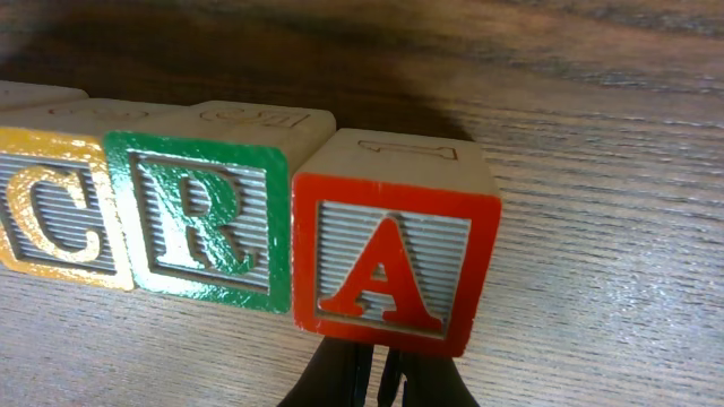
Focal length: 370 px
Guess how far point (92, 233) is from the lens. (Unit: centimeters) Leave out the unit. 6.5
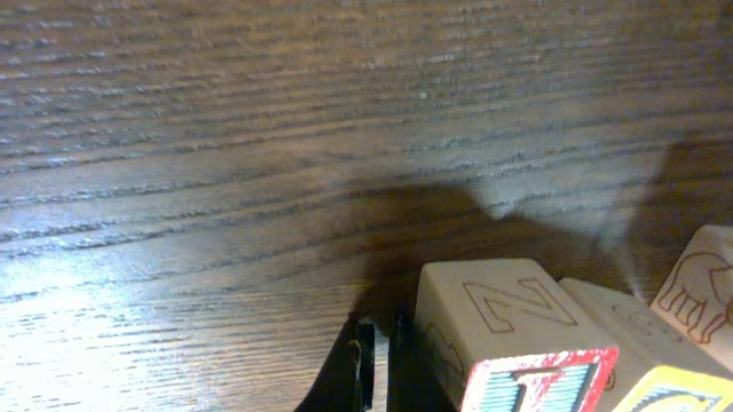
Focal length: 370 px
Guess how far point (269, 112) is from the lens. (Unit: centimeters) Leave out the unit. 7.1
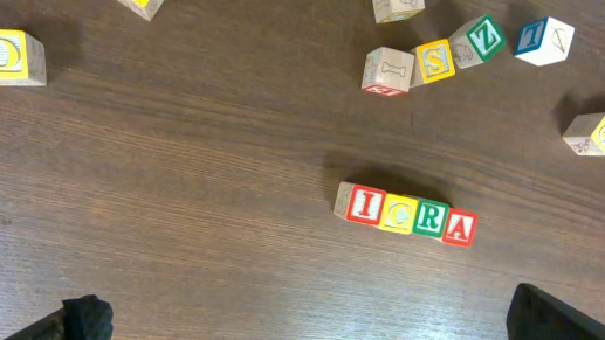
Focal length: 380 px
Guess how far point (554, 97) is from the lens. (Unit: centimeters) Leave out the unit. 38.4
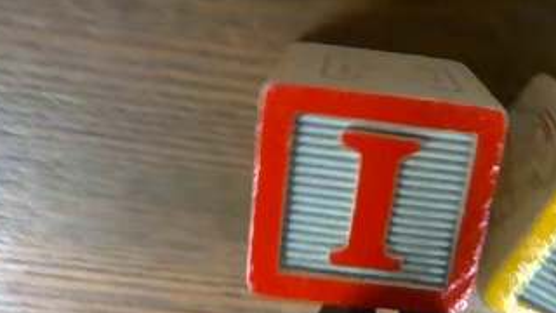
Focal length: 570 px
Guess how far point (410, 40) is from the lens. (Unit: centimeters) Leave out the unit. 9.3
